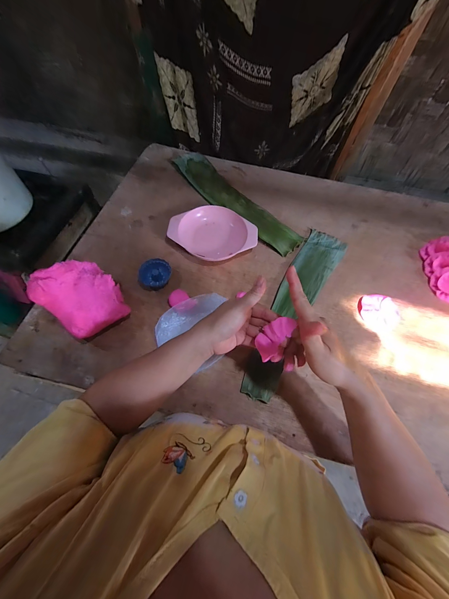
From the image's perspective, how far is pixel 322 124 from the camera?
546 millimetres

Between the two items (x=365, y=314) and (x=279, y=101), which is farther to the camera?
(x=279, y=101)

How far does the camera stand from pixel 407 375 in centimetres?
41.5

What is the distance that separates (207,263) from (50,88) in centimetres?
85.4

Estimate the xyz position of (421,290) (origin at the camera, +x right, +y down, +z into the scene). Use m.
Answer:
(0.410, -0.020, 0.492)

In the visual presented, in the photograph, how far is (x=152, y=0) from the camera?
1.458 feet

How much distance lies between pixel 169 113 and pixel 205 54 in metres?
0.154

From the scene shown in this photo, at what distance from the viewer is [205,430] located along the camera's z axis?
0.979 ft

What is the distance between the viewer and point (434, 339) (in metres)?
0.442

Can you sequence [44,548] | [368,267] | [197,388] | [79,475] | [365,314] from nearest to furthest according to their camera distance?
[44,548] < [79,475] < [197,388] < [365,314] < [368,267]

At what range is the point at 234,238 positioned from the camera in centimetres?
51.2

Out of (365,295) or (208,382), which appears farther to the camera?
(365,295)

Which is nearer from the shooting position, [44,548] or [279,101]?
[44,548]

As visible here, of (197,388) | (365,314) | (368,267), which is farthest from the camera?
(368,267)

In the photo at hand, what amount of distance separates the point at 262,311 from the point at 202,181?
1.434 ft

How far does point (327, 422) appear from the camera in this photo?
0.379 metres

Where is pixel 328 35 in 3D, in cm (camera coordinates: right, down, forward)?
(19.0, -48.0, 42.9)

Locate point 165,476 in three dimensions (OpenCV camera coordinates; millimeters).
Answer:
(-56, 167, 222)

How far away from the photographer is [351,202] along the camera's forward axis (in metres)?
0.612

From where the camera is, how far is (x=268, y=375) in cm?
39.9

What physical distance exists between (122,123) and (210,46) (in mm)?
451

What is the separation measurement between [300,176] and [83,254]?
58.7cm

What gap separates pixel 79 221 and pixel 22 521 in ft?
2.504
